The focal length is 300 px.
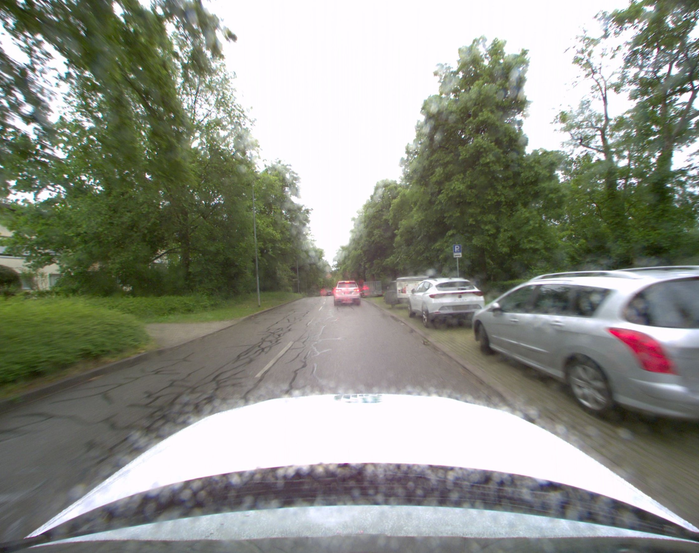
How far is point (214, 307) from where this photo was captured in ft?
56.3

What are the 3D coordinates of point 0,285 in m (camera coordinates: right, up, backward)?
(-20.96, -0.51, -18.34)

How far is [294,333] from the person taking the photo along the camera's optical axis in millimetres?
9284

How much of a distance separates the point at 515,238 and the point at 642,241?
8.19 metres

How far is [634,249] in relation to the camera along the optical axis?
1863 cm

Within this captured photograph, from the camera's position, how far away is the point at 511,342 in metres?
4.77

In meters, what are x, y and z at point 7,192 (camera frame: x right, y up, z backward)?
(-7.91, 1.92, -7.09)

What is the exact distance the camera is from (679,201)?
1916cm

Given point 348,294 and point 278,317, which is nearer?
point 278,317

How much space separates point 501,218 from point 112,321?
1724 centimetres

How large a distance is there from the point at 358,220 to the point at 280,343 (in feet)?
142

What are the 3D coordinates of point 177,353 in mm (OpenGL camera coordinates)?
(-4431, -1952, -7764)

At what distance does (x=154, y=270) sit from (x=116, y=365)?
10967 millimetres

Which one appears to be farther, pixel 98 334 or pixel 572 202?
pixel 572 202

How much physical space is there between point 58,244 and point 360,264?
122ft

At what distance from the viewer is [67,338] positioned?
6278 mm

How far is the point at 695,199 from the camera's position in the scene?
1705cm

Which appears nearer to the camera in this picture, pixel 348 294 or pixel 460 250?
pixel 460 250

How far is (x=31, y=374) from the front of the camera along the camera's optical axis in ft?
17.5

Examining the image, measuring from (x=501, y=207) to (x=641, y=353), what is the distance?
60.0 ft

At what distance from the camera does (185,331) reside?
11344 millimetres

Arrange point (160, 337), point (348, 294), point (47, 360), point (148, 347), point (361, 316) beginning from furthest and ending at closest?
1. point (348, 294)
2. point (361, 316)
3. point (160, 337)
4. point (148, 347)
5. point (47, 360)

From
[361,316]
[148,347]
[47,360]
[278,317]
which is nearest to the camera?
[47,360]
